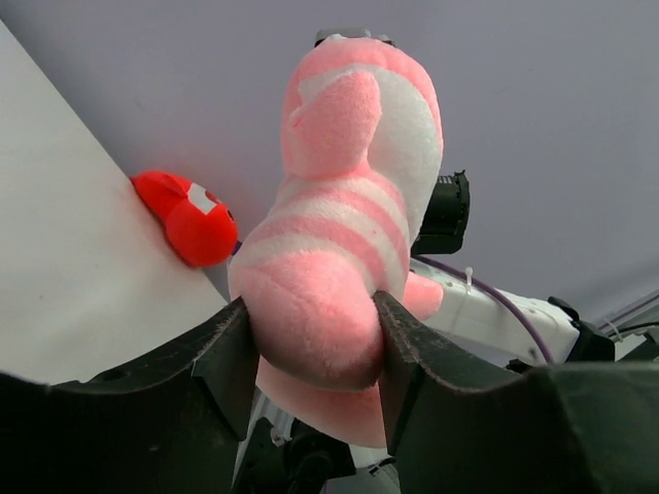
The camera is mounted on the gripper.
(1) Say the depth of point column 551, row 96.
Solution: 61.0 centimetres
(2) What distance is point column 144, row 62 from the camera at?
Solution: 64.7 centimetres
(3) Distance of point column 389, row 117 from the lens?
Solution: 16.0 centimetres
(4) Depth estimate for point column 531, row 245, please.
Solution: 67.9 centimetres
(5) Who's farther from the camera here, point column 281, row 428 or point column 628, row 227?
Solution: point column 628, row 227
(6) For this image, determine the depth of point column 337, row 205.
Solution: 14.3 centimetres
